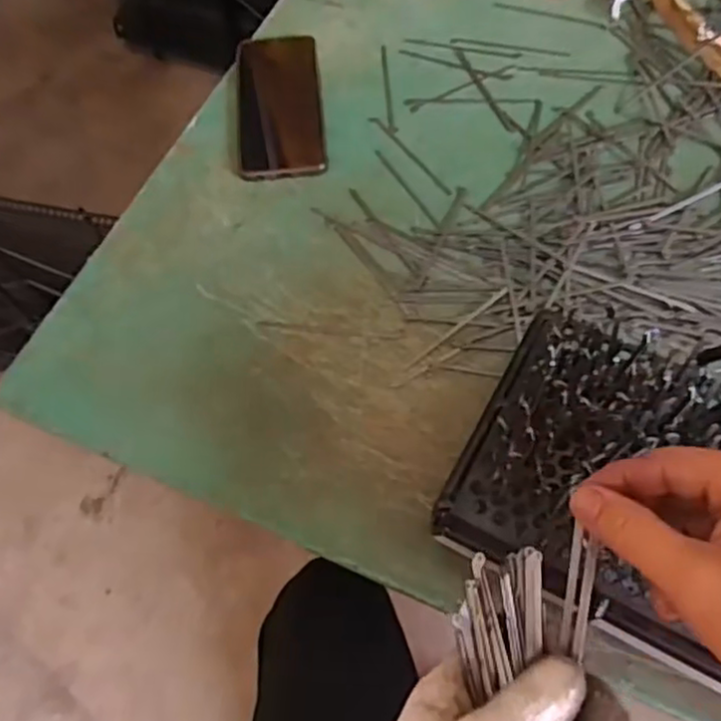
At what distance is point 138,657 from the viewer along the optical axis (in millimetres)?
998

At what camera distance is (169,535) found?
3.478 feet

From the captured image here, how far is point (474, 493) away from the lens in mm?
366

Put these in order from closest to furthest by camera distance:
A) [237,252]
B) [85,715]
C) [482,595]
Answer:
1. [482,595]
2. [237,252]
3. [85,715]

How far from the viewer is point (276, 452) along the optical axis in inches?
18.62

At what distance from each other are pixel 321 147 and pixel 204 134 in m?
0.105

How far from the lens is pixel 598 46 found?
2.110 feet

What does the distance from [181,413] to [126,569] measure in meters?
0.653

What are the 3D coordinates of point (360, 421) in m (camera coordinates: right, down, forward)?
(0.000, 0.043, 0.478)

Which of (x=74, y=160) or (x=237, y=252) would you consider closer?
(x=237, y=252)

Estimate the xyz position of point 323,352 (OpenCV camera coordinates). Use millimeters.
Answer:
(-27, -6, 503)

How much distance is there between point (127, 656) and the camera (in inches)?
39.23

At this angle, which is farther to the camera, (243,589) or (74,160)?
(74,160)

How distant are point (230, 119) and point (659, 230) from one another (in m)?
0.378

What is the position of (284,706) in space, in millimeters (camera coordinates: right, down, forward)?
(-59, 268, 531)

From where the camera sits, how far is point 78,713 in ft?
3.121

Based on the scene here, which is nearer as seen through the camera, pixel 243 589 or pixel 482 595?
pixel 482 595

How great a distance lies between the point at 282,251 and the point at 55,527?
75.6 cm

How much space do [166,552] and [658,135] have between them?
0.870 metres

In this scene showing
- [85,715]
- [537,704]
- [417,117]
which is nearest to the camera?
[537,704]

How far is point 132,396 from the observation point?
0.496m

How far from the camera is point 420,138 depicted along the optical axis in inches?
23.60

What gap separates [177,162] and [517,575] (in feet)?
1.486
